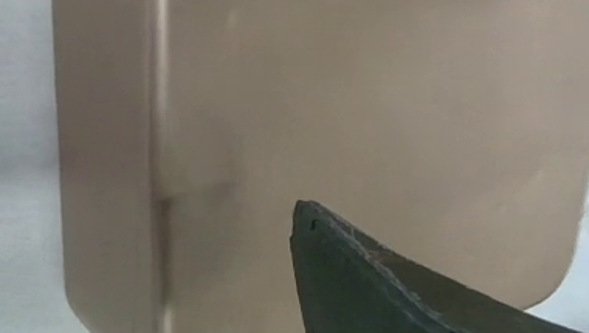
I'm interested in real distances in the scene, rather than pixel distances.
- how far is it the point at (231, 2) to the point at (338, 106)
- 0.045 meters.
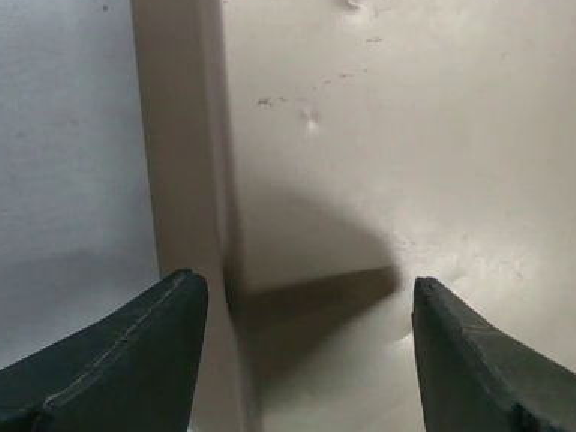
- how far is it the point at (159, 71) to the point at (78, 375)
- 0.095 meters.
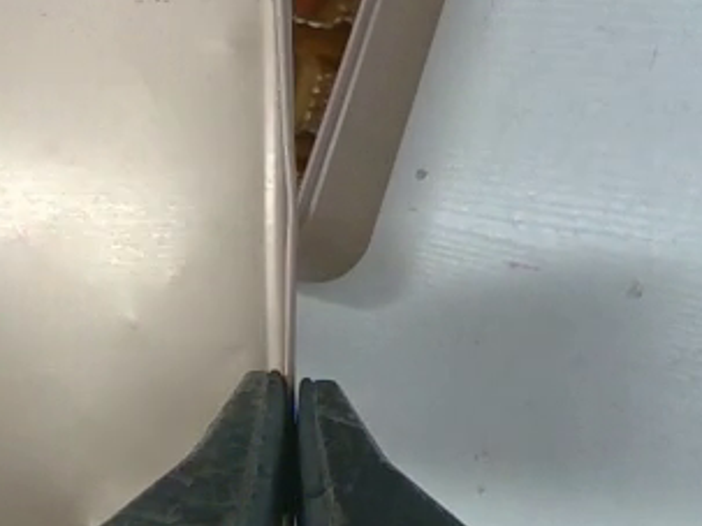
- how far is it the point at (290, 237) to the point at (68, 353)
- 0.044 meters.
